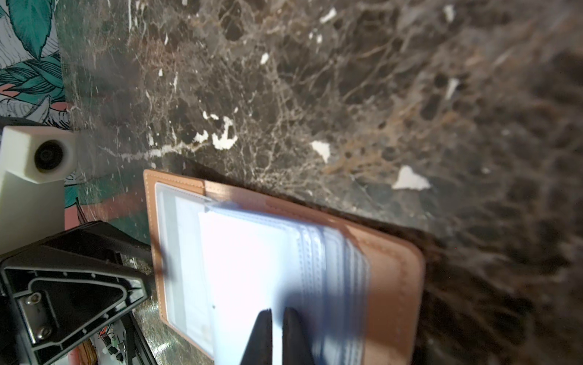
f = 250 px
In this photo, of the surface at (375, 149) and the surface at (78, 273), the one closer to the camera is the surface at (375, 149).
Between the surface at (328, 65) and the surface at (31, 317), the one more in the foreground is the surface at (328, 65).
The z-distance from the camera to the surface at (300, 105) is 87 mm.
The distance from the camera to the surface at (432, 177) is 64 mm.
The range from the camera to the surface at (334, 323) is 79 mm.
